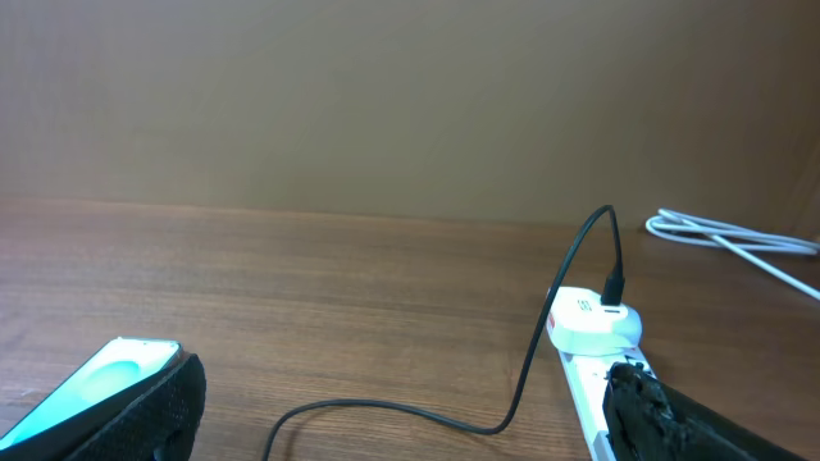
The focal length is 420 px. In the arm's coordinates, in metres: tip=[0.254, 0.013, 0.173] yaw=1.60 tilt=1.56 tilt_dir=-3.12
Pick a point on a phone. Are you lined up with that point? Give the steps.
Phone: at (132, 357)
Going straight down, the gripper lands: below the image
Gap right in the image ~ -0.225 m
Gap up in the image ~ 0.196 m
Image right, in the arm's axes = (cos(yaw), sin(yaw)) = (cos(1.60), sin(1.60)) = (-0.029, 1.000)
Image up, in the arm's axes = (-sin(yaw), cos(yaw)) = (-1.000, -0.029)
Move = gap right * image right + gap up * image up = -0.225 * (-0.029, 1.000) + 0.196 * (-1.000, -0.029) = (-0.189, -0.231) m
Target = tip + move = (0.254, 0.013) + (-0.189, -0.231) = (0.065, -0.218) m
Length of the move = sqrt((-0.189)**2 + (-0.231)**2) = 0.298 m
Lined up (within 0.02 m)? 0.298 >= 0.02, so no
